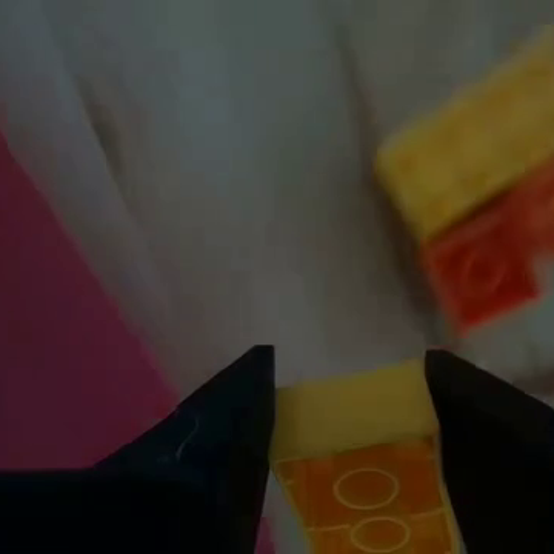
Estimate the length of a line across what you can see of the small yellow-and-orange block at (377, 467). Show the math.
Real size ≈ 3.0 cm
Endpoints: (281, 486), (438, 456)
Size in the image = √((438 - 281)² + (486 - 456)²) = 160 px
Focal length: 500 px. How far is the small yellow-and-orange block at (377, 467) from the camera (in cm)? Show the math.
Distance from the camera = focal length · real size / size in the image = 500 · 3.0 / 160 = 9.4 cm
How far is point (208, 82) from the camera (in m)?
0.171
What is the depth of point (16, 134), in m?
0.176
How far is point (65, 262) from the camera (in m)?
0.186
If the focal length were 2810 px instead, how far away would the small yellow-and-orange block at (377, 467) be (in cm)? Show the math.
Distance from the camera = focal length · real size / size in the image = 2810 · 3.0 / 160 = 52.7 cm
